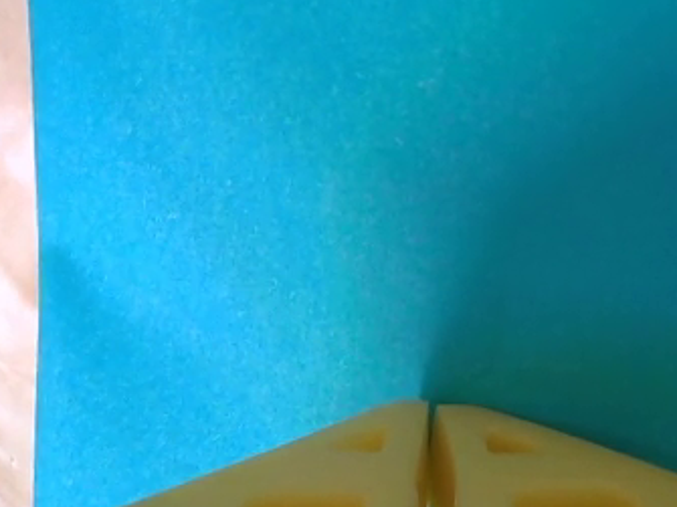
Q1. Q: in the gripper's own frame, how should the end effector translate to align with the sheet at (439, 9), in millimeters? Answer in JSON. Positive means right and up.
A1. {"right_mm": -1, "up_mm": 50}

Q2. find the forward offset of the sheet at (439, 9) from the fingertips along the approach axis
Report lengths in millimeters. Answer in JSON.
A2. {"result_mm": 6}

